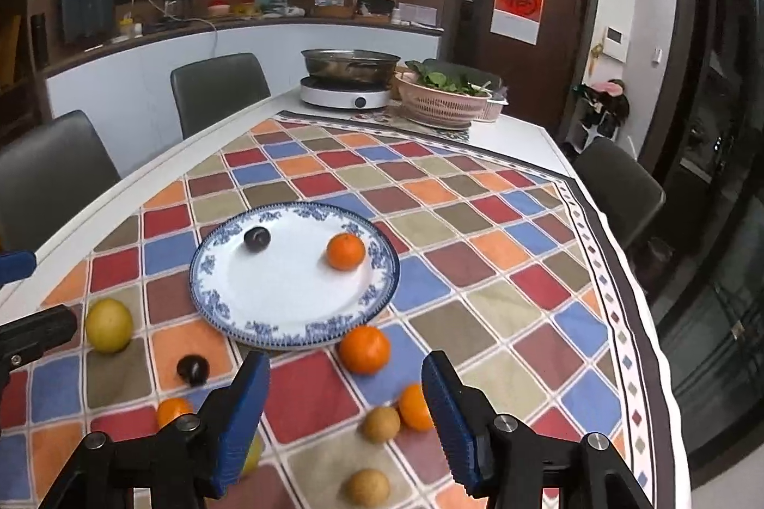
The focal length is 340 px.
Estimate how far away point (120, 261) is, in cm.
34.1
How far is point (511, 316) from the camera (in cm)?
31.9
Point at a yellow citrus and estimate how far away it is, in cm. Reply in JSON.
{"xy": [108, 326], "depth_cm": 23.0}
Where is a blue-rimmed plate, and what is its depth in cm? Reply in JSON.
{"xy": [211, 285], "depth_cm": 31.1}
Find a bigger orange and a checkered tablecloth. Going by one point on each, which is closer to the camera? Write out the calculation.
Bigger orange: at (364, 349), depth ≈ 24.7 cm
Checkered tablecloth: at (477, 241), depth ≈ 41.1 cm
Compare the depths: 24.7 < 41.1
Closer: bigger orange
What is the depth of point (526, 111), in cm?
193.9
